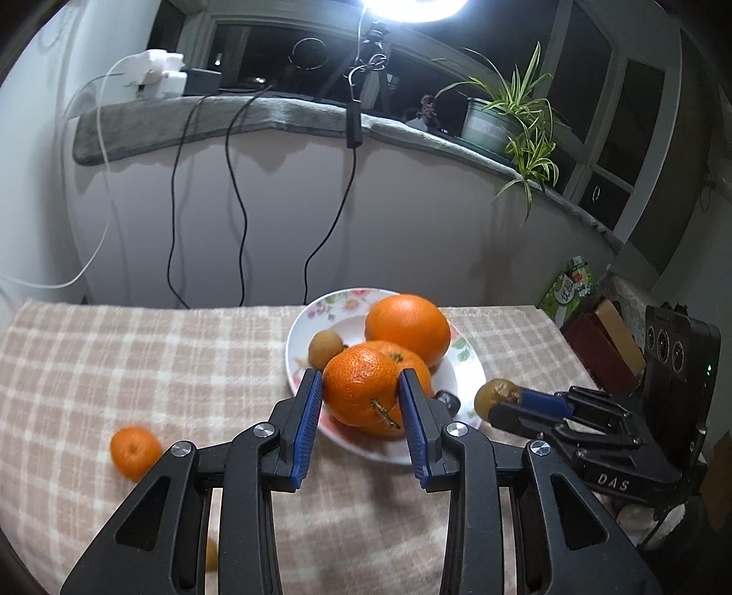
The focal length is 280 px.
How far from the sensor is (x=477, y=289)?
2.119 ft

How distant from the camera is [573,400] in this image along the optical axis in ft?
0.520

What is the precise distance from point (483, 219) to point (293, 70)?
3.134 ft

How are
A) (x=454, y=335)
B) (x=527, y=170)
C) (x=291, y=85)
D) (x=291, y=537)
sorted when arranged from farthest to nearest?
(x=291, y=85), (x=527, y=170), (x=454, y=335), (x=291, y=537)

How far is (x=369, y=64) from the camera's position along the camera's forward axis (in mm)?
317

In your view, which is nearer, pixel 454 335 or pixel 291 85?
pixel 454 335

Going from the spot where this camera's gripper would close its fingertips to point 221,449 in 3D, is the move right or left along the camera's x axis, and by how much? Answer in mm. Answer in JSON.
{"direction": "left", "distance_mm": 43}

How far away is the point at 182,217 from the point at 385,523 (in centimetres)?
43.9

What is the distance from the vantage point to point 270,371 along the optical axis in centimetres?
22.4

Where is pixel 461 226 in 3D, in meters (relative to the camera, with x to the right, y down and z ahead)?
(0.195, -0.150, 0.504)

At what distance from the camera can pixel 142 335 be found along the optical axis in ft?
0.660

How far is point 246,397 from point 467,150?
0.469m

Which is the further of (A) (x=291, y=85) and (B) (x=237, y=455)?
(A) (x=291, y=85)

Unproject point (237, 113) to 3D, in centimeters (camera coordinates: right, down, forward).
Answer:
(-15.4, -23.9, 26.7)

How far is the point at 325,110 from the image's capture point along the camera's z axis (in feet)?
0.991

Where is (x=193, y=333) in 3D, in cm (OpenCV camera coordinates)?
(-15.4, 2.7, 22.6)

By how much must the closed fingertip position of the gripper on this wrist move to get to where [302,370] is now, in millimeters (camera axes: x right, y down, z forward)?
(-43, 14, 74)

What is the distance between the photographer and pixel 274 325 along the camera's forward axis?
26.4 centimetres

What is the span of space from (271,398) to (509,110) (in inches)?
23.05

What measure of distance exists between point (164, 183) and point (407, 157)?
36.0 centimetres

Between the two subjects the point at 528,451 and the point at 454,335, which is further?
the point at 454,335

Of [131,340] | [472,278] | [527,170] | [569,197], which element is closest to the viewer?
[131,340]

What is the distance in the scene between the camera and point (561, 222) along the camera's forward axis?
571 mm

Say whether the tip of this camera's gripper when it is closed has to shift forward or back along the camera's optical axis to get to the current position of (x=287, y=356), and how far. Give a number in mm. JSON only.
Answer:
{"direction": "forward", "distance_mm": 70}

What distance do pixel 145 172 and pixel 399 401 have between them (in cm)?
41.6

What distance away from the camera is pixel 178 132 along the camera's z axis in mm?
253

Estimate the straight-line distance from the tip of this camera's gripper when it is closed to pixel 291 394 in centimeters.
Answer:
10.7
